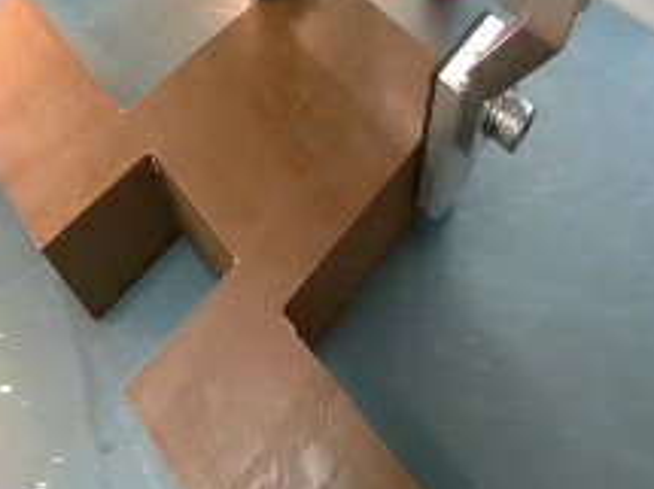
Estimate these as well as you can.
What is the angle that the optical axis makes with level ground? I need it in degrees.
62 degrees
